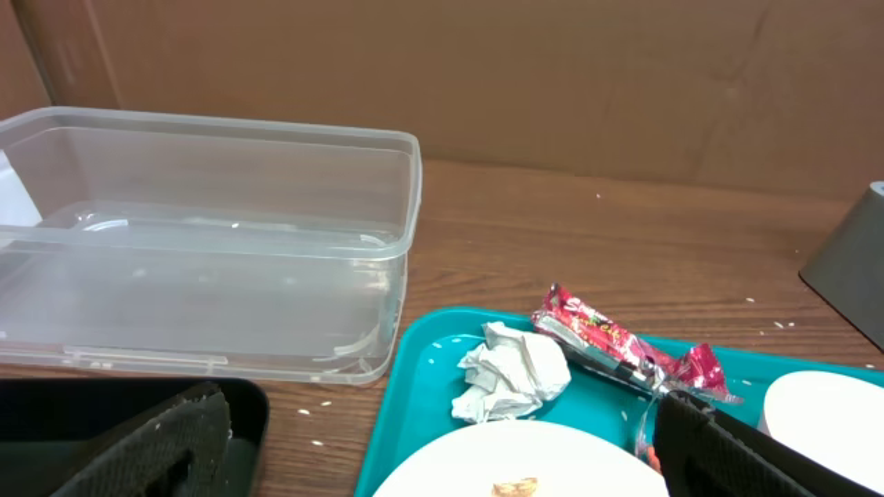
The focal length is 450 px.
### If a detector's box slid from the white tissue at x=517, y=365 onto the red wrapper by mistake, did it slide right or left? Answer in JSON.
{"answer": "right"}

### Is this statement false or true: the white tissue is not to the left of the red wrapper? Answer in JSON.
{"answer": "false"}

